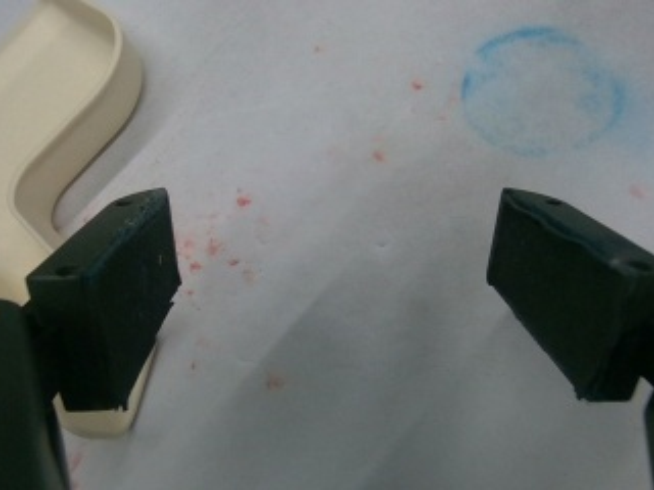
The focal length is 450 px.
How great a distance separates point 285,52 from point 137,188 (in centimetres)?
7.5

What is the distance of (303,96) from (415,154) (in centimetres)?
4.7

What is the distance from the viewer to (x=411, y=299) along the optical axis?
0.122 metres

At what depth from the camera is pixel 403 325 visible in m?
0.120

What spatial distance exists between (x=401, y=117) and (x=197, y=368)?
0.101 m

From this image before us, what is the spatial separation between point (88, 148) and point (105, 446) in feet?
0.337

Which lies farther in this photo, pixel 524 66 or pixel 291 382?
pixel 524 66

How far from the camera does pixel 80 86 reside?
18.3cm

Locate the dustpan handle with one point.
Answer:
[107, 415]

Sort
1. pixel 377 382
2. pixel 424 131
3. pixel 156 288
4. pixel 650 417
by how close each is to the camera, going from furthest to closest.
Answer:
pixel 424 131 > pixel 377 382 > pixel 156 288 > pixel 650 417

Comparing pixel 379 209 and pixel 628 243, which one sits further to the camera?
pixel 379 209

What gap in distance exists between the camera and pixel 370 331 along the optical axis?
0.397 feet

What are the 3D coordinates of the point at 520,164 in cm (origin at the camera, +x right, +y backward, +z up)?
(5.6, -13.1, 2.4)

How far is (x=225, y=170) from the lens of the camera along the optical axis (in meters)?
0.151

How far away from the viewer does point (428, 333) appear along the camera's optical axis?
11.8cm

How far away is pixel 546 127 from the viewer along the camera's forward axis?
13.4 cm

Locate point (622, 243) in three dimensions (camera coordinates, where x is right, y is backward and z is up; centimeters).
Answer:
(5.0, -7.7, 0.0)

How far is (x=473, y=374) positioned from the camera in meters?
0.112
